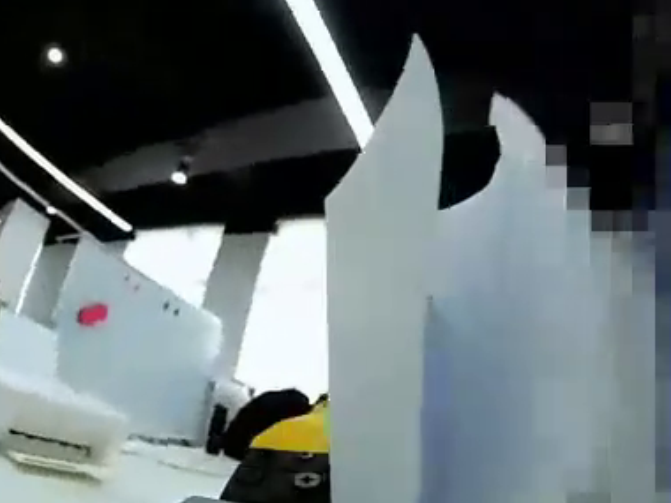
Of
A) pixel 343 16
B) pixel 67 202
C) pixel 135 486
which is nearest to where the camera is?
pixel 135 486

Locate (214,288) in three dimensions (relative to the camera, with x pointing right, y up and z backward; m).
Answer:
(-1.146, -0.355, -3.396)

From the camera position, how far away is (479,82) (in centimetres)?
196.0

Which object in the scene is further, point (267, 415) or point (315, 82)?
point (315, 82)

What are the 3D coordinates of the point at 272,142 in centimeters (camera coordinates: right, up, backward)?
(-46.8, 81.3, -266.8)

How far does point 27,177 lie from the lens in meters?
3.60

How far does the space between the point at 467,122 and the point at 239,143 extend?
1.69 meters

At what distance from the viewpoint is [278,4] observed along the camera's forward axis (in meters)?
1.75

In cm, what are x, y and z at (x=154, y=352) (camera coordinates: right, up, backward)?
(-69.4, -38.9, -127.4)

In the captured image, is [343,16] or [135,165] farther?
[135,165]

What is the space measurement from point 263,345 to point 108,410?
2.25 m

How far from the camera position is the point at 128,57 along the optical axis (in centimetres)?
209.8

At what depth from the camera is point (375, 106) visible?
2.28 meters

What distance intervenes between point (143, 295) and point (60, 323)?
0.38m

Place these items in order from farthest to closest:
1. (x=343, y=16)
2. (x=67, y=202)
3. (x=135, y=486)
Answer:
(x=67, y=202) > (x=343, y=16) > (x=135, y=486)

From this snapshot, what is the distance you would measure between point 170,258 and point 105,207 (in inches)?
41.13

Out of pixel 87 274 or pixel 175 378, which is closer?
pixel 87 274

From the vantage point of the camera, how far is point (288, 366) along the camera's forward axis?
2.76 m

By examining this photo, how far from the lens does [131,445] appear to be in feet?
3.15

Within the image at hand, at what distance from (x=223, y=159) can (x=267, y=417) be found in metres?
2.16

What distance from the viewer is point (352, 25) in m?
1.83

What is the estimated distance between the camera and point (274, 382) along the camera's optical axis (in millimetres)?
2727

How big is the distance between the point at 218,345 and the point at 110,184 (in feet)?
9.16
